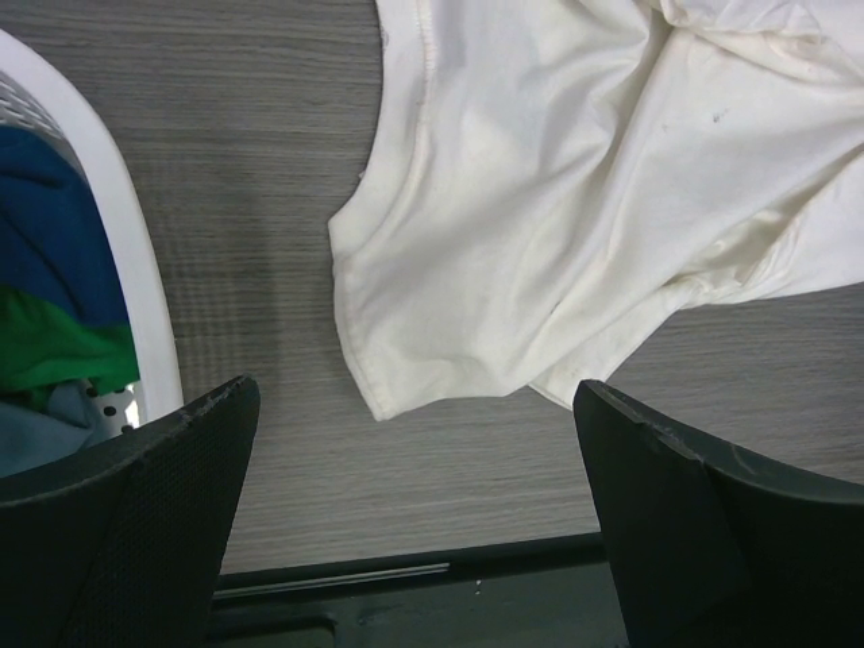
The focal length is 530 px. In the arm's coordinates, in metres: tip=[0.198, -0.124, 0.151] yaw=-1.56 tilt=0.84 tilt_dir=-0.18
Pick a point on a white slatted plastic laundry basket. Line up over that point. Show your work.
White slatted plastic laundry basket: at (41, 101)
Where the gripper would land: (375, 350)
Gap right in the picture ≈ -0.114 m
Gap up in the picture ≈ 0.089 m
Picture right, in the arm's axes = (cos(yaw), sin(yaw)) = (cos(-1.56), sin(-1.56)) = (0.011, -1.000)
Picture up, in the arm's axes = (-sin(yaw), cos(yaw)) = (1.000, 0.011)
Move = gap right × picture right + gap up × picture up = -0.114 × (0.011, -1.000) + 0.089 × (1.000, 0.011) = (0.088, 0.115) m
Goal = tip + move = (0.198, -0.124) + (0.088, 0.115) = (0.286, -0.009) m
Length of the move = √(0.088² + 0.115²) = 0.145 m
Lined up before moving (within 0.02 m)? 0.145 ≥ 0.02, so no
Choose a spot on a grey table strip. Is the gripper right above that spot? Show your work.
Grey table strip: at (238, 107)
Where the gripper would land: (375, 350)
Gap right in the picture ≈ -0.065 m
Gap up in the picture ≈ 0.120 m
Picture right, in the arm's axes = (cos(yaw), sin(yaw)) = (cos(-1.56), sin(-1.56)) = (0.011, -1.000)
Picture up, in the arm's axes = (-sin(yaw), cos(yaw)) = (1.000, 0.011)
Move = gap right × picture right + gap up × picture up = -0.065 × (0.011, -1.000) + 0.120 × (1.000, 0.011) = (0.119, 0.066) m
Goal = tip + move = (0.198, -0.124) + (0.119, 0.066) = (0.317, -0.058) m
Length of the move = √(0.119² + 0.066²) = 0.136 m
Lined up (within 0.02 m)? 0.136 ≥ 0.02, so no
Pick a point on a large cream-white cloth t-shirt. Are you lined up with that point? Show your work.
Large cream-white cloth t-shirt: at (591, 169)
Where the gripper would land: (375, 350)
Gap right in the picture ≈ 0.121 m
Gap up in the picture ≈ 0.096 m
Picture right, in the arm's axes = (cos(yaw), sin(yaw)) = (cos(-1.56), sin(-1.56)) = (0.011, -1.000)
Picture up, in the arm's axes = (-sin(yaw), cos(yaw)) = (1.000, 0.011)
Move = gap right × picture right + gap up × picture up = 0.121 × (0.011, -1.000) + 0.096 × (1.000, 0.011) = (0.097, -0.120) m
Goal = tip + move = (0.198, -0.124) + (0.097, -0.120) = (0.295, -0.244) m
Length of the move = √(0.097² + (-0.120)²) = 0.154 m
Lined up (within 0.02 m)? 0.154 ≥ 0.02, so no
